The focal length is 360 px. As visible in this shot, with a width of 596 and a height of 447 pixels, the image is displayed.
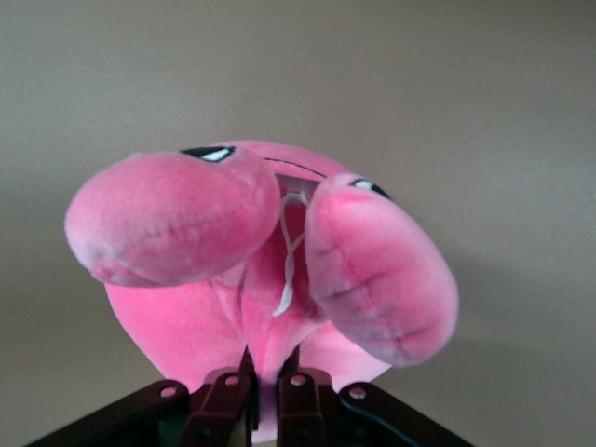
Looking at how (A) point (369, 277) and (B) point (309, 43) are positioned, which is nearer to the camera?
(A) point (369, 277)

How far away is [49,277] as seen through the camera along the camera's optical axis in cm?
28.2

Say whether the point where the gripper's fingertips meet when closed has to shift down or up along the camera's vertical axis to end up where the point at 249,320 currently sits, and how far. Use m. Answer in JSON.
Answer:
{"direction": "up", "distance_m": 0.024}

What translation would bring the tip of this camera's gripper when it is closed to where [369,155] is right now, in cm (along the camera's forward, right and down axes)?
(10.2, 6.2, -11.1)

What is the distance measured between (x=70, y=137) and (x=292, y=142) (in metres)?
0.170

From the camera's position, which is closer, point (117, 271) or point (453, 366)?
point (117, 271)

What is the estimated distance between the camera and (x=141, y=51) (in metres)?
0.265

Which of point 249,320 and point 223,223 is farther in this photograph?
point 249,320

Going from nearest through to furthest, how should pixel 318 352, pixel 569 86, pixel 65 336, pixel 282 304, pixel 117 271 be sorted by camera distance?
pixel 117 271, pixel 282 304, pixel 318 352, pixel 569 86, pixel 65 336

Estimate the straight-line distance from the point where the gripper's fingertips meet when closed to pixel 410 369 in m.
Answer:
0.157

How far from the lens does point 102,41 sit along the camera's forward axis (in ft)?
0.871

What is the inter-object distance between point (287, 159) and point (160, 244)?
11.3 centimetres

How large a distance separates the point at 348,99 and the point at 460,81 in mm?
82

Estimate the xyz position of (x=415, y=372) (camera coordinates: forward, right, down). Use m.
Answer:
(0.277, 0.089, 0.115)

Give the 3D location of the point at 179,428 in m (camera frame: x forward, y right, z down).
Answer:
(0.106, -0.036, 0.061)

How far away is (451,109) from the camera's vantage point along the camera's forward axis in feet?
0.856

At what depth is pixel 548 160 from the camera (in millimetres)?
261

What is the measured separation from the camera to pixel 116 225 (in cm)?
8.2

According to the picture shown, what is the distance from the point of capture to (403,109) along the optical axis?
262 mm

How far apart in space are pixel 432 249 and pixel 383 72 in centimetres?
19.8

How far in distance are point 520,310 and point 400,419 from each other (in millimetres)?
222

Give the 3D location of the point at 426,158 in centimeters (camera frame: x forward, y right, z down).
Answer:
(26.4, 9.3, -4.9)

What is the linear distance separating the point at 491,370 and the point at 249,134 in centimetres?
25.8

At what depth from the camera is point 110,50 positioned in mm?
266

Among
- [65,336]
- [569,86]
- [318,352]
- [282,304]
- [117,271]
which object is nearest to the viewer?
[117,271]

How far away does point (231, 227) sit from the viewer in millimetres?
92

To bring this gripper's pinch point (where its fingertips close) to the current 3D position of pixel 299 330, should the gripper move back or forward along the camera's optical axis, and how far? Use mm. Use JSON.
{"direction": "back", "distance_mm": 33}
